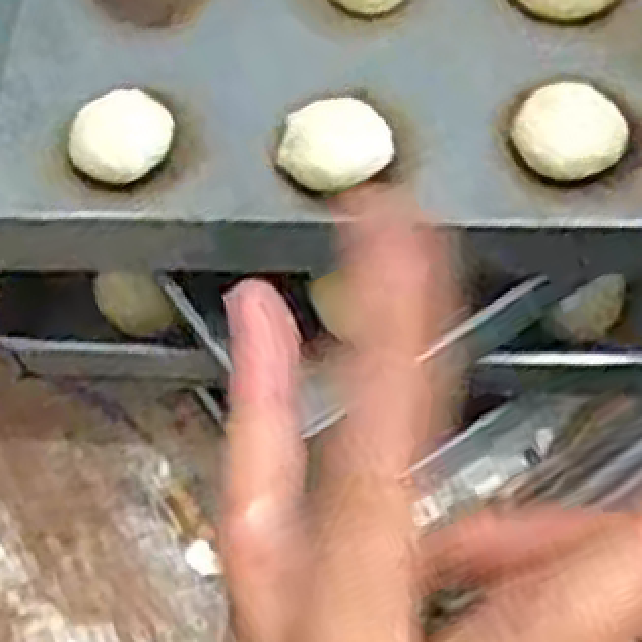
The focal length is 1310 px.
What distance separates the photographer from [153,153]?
0.686 metres

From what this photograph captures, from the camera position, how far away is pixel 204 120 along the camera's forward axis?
28.54 inches

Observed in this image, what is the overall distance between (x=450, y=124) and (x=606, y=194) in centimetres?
9.2

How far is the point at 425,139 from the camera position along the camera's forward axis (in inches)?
27.65

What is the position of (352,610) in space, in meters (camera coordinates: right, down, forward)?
(0.006, 0.052, 0.241)

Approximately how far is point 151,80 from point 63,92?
0.163ft

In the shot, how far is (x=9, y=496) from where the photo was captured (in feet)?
2.698

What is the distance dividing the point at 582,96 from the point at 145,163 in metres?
0.233

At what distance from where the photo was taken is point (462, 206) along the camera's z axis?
0.675 meters

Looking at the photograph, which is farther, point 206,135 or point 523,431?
point 523,431

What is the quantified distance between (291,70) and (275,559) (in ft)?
1.703

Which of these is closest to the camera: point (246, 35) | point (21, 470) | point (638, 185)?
point (638, 185)

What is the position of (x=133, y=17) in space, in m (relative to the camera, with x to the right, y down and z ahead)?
(-0.111, -0.179, 0.762)

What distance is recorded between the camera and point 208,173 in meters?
0.706

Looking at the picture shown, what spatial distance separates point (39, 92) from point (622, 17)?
33.3 cm

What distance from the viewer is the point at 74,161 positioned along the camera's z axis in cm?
69.3

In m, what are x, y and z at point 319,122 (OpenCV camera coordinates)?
(-0.001, -0.105, 0.692)

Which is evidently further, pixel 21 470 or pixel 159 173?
pixel 21 470

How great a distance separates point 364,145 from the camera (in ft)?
2.232

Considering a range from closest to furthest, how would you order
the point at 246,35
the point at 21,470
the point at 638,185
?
the point at 638,185 < the point at 246,35 < the point at 21,470

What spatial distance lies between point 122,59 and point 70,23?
0.144 feet

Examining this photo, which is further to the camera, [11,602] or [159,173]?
[11,602]

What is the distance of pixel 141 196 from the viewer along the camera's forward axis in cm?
71.0
